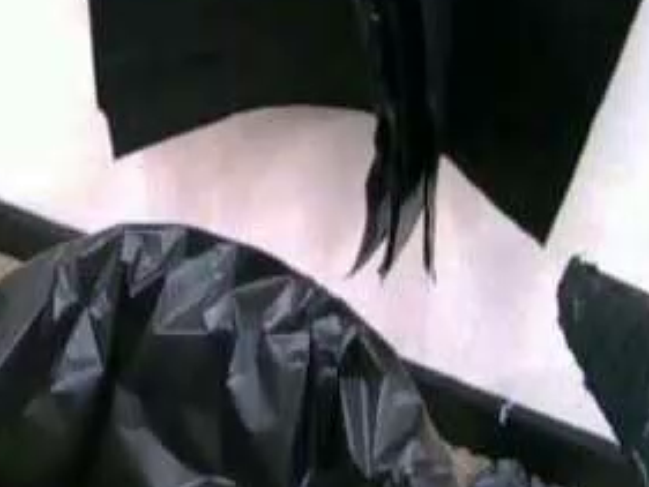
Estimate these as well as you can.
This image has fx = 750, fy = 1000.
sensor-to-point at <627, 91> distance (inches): 18.2
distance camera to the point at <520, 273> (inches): 21.6
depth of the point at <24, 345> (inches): 12.3
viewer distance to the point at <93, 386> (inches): 13.3
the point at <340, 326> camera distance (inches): 13.3
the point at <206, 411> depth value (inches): 13.8
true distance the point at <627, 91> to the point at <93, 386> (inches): 12.5
